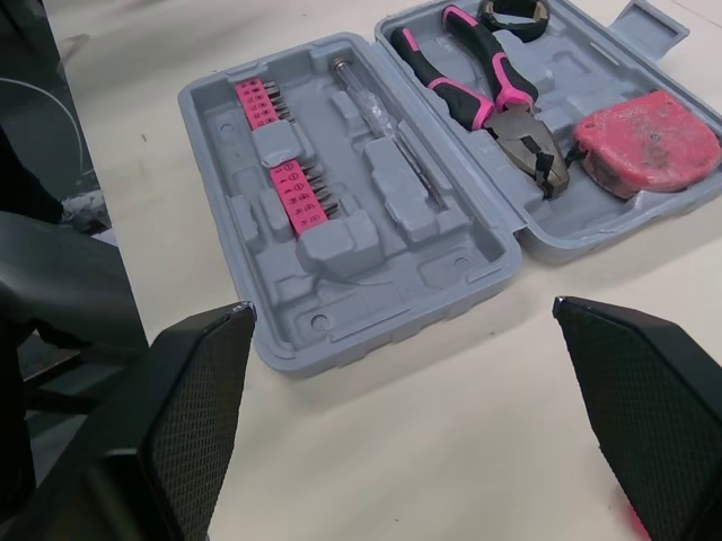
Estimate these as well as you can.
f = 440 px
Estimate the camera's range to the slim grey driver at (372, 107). 246 millimeters
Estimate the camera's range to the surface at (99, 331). 373 millimeters
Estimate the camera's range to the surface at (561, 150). 223 millimeters
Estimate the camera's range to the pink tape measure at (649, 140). 207 millimeters
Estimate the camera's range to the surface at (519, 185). 208 millimeters
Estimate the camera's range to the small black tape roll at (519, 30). 272 millimeters
